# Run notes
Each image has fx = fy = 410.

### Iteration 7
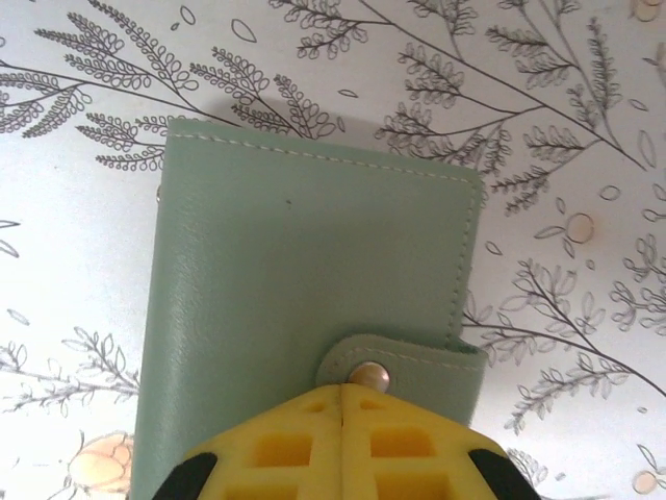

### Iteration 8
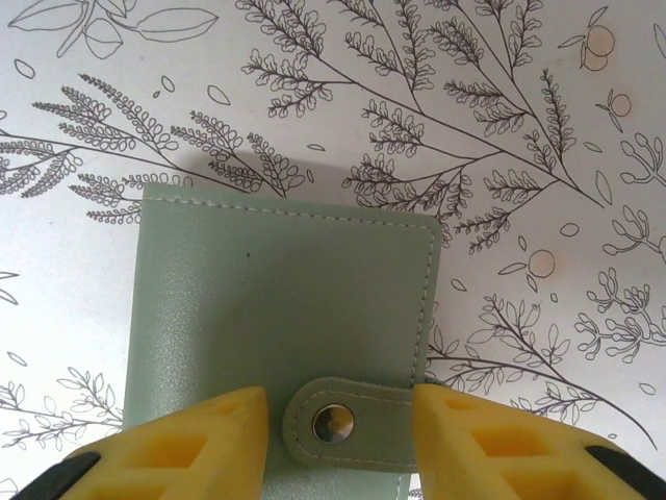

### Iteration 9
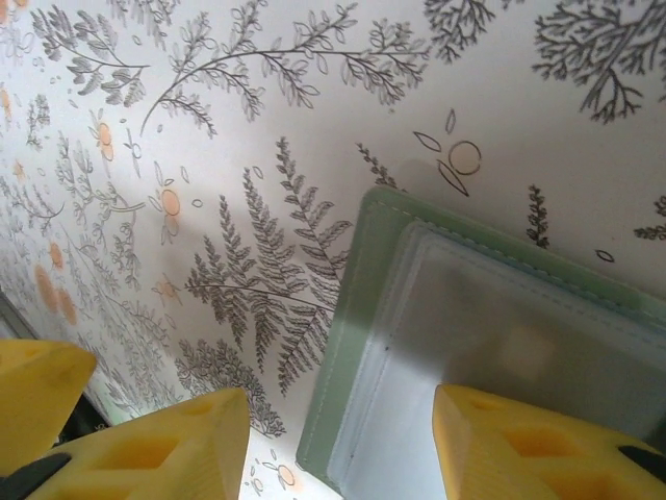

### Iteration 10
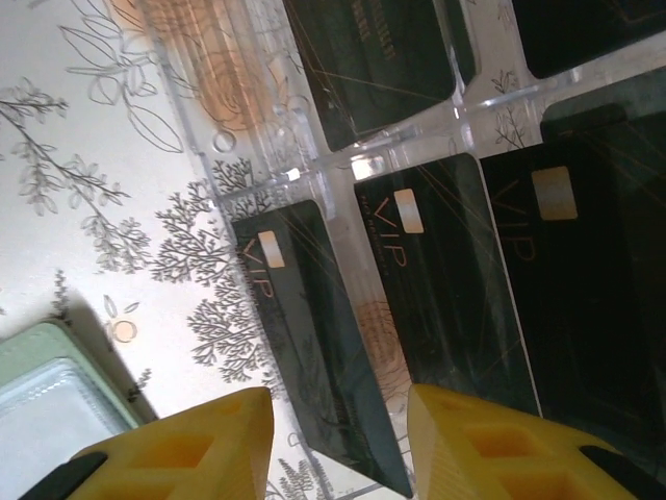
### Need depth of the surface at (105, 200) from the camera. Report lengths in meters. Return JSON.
{"value_m": 0.132}

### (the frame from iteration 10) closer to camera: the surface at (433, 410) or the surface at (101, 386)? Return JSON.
{"value": "surface at (433, 410)"}

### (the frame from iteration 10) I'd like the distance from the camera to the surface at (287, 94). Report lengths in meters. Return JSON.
{"value_m": 0.140}

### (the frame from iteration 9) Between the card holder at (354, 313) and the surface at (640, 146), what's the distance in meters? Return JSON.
{"value_m": 0.077}

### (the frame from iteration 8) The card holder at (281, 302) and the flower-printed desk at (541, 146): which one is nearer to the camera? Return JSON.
{"value": "card holder"}

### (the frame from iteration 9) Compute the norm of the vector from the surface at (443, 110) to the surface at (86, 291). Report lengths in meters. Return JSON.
{"value_m": 0.258}

